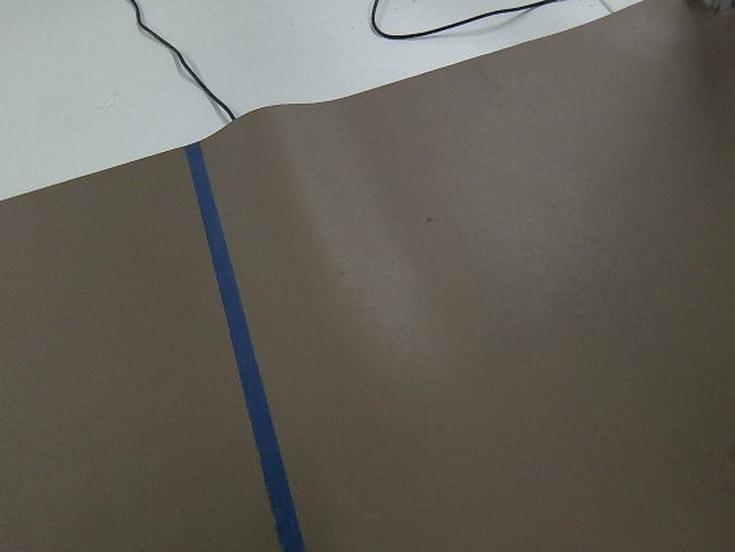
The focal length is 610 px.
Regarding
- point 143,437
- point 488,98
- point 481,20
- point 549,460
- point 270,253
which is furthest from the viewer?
point 481,20

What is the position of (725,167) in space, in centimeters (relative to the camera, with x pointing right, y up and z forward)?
(21.0, 6.4, 35.0)

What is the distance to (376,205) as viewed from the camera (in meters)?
0.360

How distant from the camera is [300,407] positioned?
0.301 m

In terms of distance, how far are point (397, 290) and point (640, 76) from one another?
224 millimetres

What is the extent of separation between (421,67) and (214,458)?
41.9 centimetres

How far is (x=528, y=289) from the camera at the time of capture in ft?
1.055

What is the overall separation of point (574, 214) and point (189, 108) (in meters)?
0.385

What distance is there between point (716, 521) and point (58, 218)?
0.386 meters

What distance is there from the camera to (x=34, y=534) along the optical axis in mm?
282

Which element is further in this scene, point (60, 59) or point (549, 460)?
point (60, 59)

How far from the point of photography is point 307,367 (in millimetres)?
311

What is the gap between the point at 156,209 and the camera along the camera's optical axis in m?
0.376

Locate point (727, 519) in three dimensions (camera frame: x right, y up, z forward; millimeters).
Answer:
(154, -104, 254)

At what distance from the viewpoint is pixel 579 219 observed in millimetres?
341

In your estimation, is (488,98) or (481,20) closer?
(488,98)

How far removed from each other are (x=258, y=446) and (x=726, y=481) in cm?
21.2

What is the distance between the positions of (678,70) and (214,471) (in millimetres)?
373

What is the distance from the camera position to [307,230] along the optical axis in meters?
0.356

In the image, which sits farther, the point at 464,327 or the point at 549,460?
the point at 464,327

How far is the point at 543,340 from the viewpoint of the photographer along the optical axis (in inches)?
12.03

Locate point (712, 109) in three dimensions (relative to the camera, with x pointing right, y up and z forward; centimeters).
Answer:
(21.6, 10.4, 37.3)

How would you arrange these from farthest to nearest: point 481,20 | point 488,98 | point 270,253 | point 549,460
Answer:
point 481,20 → point 488,98 → point 270,253 → point 549,460
